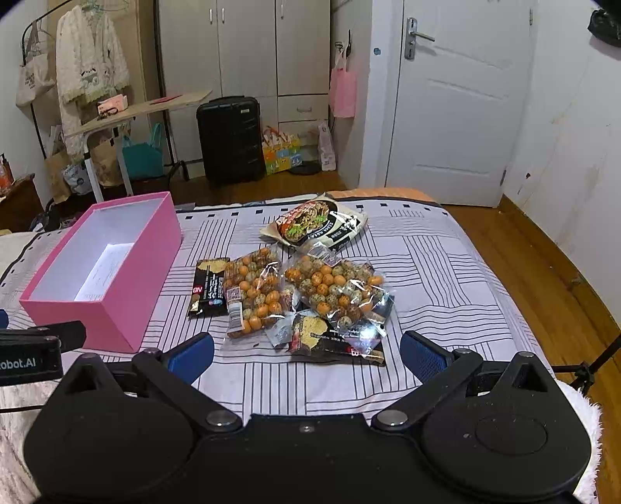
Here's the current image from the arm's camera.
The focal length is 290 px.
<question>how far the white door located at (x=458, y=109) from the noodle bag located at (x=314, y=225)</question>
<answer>1.264 m.</answer>
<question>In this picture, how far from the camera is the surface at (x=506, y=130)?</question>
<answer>1.232 m.</answer>
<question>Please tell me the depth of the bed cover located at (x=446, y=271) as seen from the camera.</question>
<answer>0.458 m.</answer>
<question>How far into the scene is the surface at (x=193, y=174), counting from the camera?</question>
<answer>1.774 m.</answer>
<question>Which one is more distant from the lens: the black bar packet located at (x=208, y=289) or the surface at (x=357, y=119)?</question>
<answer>The surface at (x=357, y=119).</answer>
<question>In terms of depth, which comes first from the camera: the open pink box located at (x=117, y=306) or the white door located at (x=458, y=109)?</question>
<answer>The open pink box.</answer>
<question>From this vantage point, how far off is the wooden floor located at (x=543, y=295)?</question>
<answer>1.037 m.</answer>
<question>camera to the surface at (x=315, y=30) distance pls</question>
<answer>1.333 m.</answer>
